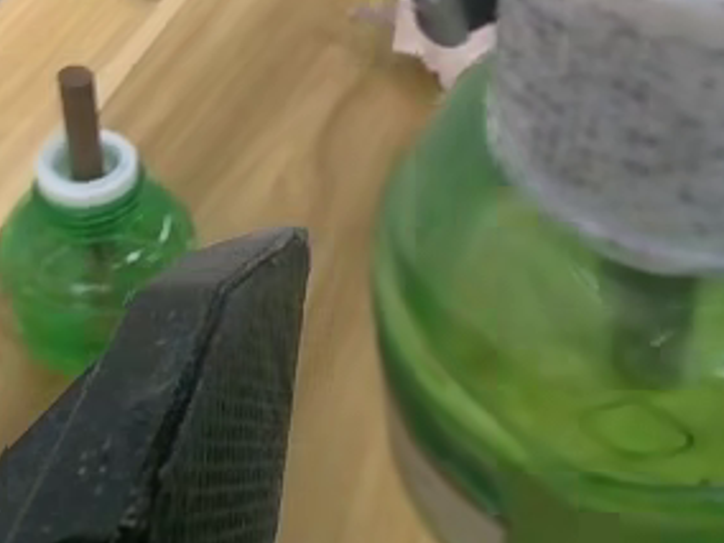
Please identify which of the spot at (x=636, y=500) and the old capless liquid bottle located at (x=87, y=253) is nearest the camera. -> the spot at (x=636, y=500)
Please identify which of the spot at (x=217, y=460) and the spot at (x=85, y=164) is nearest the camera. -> the spot at (x=217, y=460)
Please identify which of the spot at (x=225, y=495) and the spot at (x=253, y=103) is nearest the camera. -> the spot at (x=225, y=495)
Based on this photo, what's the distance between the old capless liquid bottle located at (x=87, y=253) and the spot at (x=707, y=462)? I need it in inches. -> approximately 7.5 in
